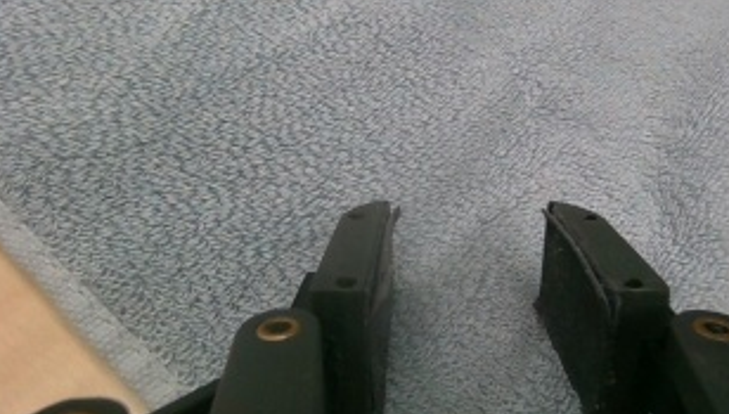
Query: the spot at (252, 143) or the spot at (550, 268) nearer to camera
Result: spot at (550, 268)
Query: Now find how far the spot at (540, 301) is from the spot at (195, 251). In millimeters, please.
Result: 70
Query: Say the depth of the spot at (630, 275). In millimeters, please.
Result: 72
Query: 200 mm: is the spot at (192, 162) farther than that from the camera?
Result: No
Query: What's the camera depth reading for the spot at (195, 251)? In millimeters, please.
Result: 103
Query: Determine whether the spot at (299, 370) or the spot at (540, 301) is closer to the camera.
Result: spot at (299, 370)
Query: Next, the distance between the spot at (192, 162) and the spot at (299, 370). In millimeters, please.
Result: 71
